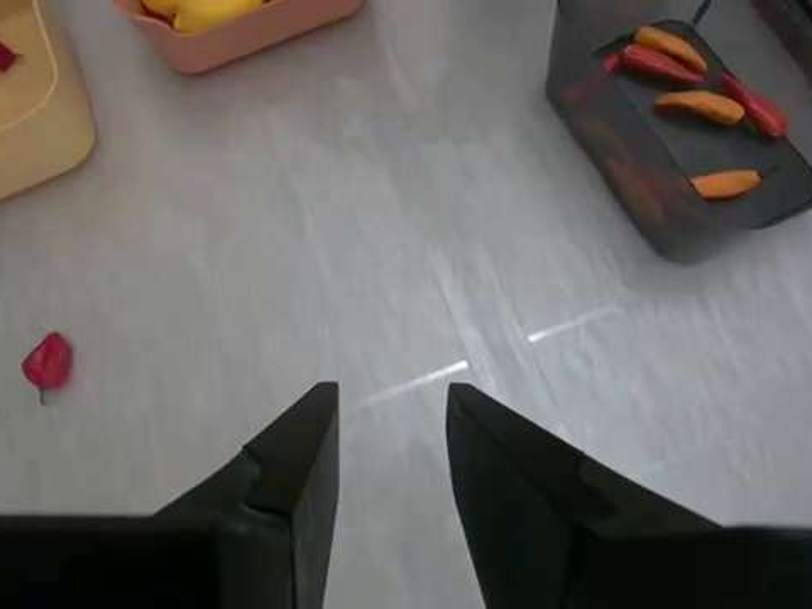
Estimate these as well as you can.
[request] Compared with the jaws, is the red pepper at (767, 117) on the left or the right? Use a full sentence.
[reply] To reach the red pepper at (767, 117), the hand has to go right.
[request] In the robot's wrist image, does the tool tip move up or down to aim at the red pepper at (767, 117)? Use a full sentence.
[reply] In the camera picture, the jaws need to travel toward the red pepper at (767, 117) by going up.
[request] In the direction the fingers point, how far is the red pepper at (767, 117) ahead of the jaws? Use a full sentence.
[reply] The approach-axis offset between the TCP and the red pepper at (767, 117) is 11.6 inches.
